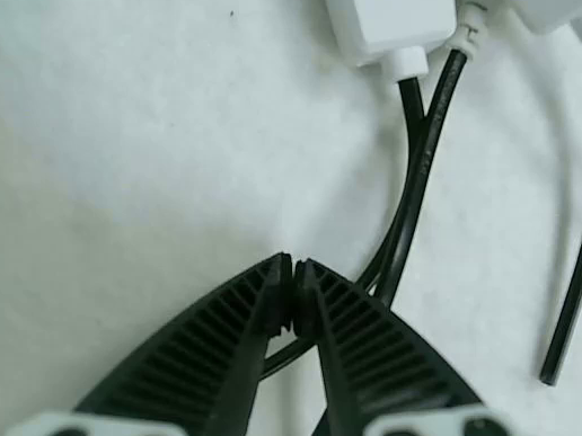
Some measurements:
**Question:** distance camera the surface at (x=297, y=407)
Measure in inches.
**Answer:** 5.6

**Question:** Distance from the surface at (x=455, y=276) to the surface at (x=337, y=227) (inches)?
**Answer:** 1.6

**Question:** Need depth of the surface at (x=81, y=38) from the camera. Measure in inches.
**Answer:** 5.7

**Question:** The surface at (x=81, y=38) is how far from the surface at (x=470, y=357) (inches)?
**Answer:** 5.8

